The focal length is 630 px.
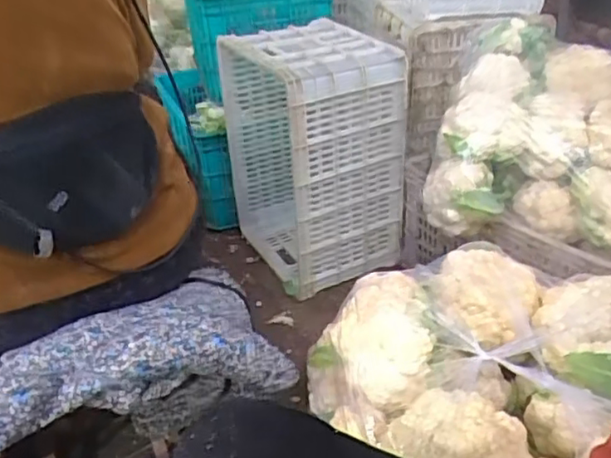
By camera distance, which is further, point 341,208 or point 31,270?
point 341,208

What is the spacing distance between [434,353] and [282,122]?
2.869 ft

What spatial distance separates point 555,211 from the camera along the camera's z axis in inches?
45.34

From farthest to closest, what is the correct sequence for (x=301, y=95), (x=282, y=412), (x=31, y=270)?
(x=301, y=95), (x=31, y=270), (x=282, y=412)

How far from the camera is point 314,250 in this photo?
133.0 cm

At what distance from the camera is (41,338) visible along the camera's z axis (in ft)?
2.40

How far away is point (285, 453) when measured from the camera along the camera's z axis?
17.33 inches

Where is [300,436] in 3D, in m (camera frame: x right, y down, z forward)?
(-0.003, 0.150, 0.454)

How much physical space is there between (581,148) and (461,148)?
212mm

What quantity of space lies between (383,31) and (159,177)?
0.84 meters

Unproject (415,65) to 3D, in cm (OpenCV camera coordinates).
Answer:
(23.7, -35.3, 136.5)

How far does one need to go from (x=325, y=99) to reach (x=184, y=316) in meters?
0.55

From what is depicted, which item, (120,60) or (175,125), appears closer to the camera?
(120,60)

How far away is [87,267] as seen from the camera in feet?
2.35

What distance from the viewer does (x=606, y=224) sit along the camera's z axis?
41.23 inches

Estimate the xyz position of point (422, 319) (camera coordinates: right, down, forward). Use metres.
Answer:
(0.140, 0.107, 0.751)

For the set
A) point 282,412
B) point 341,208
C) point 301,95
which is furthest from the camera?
point 341,208

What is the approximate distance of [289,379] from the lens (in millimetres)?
766

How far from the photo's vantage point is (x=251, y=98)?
1.46 m

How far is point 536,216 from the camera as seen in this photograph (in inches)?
45.72

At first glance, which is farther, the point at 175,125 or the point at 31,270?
the point at 175,125

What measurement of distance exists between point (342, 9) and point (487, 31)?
0.50m

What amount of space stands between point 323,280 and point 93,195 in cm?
76.6
